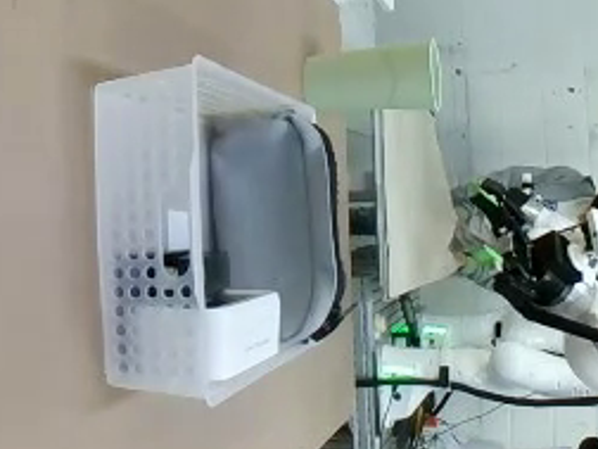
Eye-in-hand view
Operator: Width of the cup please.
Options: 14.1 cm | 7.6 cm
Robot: 7.6 cm
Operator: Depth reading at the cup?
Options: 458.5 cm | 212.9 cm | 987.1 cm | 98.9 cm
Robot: 98.9 cm
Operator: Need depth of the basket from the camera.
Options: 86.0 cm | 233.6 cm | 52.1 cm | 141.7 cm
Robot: 52.1 cm
